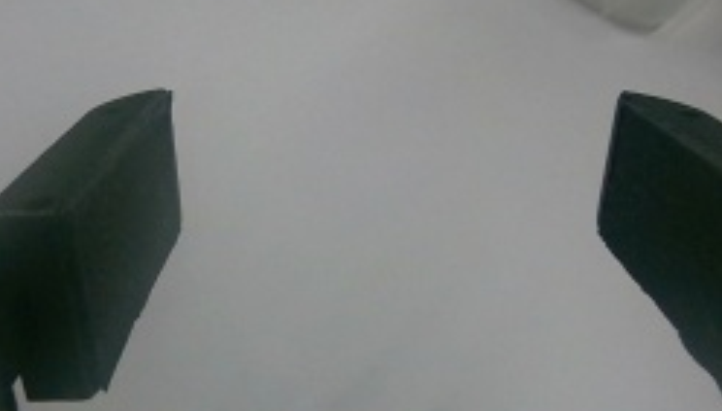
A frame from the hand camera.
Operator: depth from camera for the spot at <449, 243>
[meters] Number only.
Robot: 0.231
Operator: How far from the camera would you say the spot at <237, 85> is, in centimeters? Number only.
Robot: 26.4
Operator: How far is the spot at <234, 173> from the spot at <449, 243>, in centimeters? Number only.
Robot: 8.3
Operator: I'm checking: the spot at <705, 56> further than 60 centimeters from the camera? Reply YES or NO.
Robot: NO.
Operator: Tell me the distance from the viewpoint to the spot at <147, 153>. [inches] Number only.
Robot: 3.5
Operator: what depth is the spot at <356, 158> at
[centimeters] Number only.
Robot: 25.0
